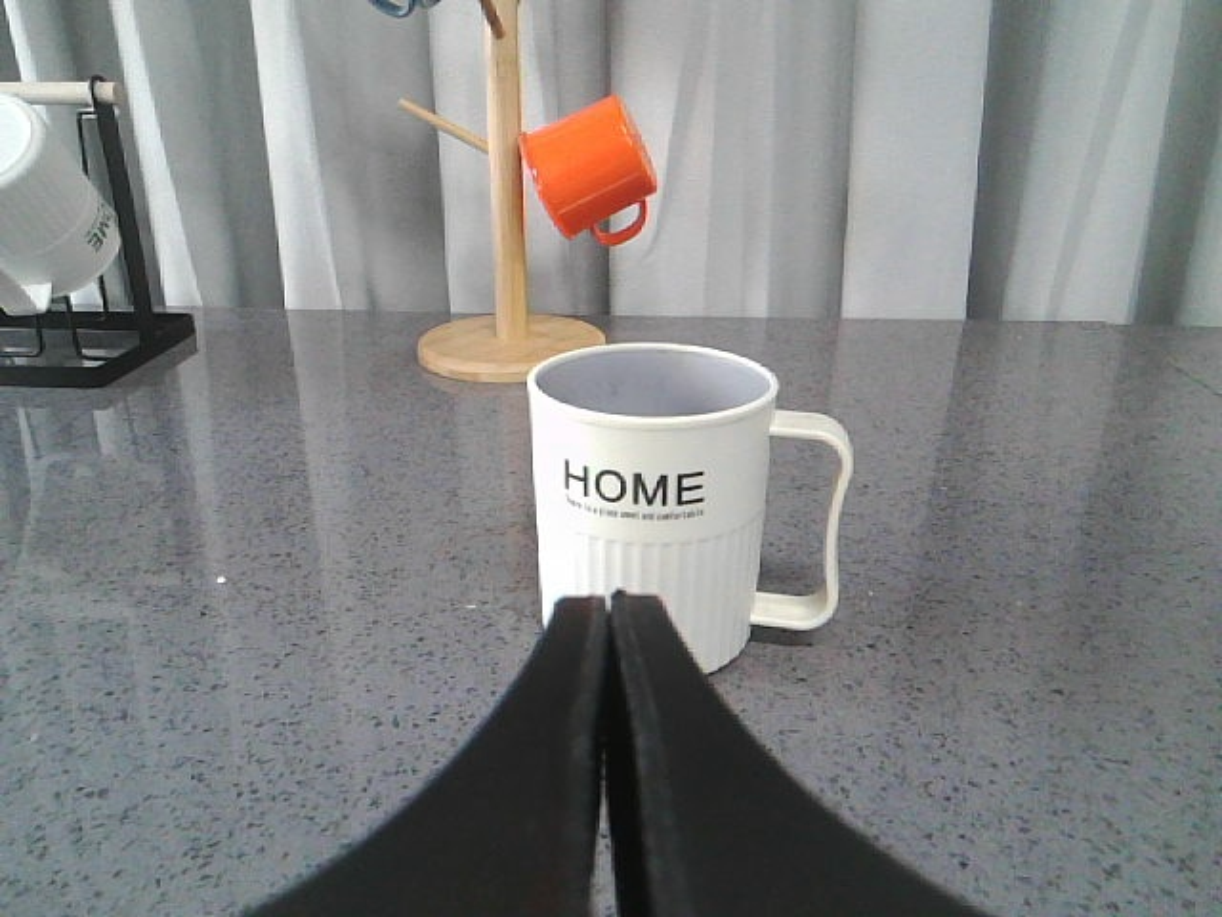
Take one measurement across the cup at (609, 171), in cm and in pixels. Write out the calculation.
Real span: about 7.4 cm
Endpoints: (542, 202), (648, 154)
Apparent span = sqrt((648 - 542)^2 + (202 - 154)^2) = 116 px
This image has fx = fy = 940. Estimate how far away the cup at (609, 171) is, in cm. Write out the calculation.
Distance = focal length * real span / apparent span = 940 * 7.4 / 116 = 60.0 cm
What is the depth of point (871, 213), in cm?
71.7
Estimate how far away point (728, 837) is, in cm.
6.6
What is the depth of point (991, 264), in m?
0.74
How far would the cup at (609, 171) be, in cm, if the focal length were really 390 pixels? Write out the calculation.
Distance = focal length * real span / apparent span = 390 * 7.4 / 116 = 24.9 cm
